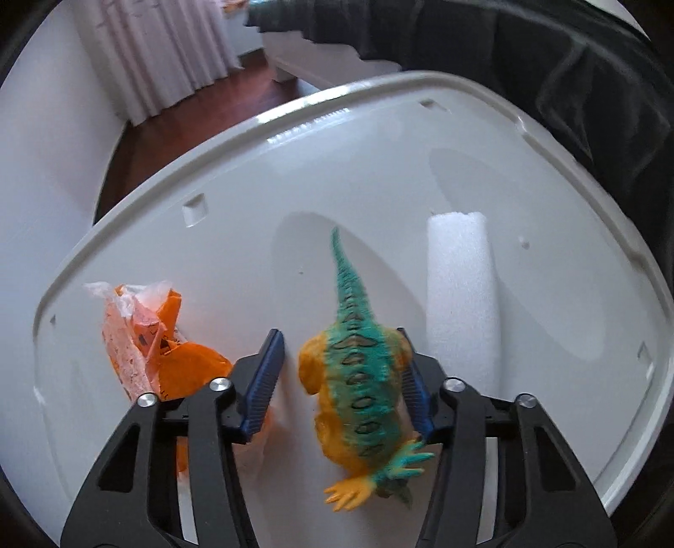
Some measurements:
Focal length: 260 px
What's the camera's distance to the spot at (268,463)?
Roughly 9.2 cm.

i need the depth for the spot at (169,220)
Roughly 16.1 cm.

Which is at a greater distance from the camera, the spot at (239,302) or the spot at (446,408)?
The spot at (239,302).

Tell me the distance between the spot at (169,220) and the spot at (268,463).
Roughly 17.3 cm.

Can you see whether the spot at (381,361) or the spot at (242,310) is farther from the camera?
The spot at (242,310).

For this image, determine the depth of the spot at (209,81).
Roughly 113.7 cm.

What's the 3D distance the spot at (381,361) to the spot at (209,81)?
Roughly 184.8 cm.

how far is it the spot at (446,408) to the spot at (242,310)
Roughly 10.5 cm.

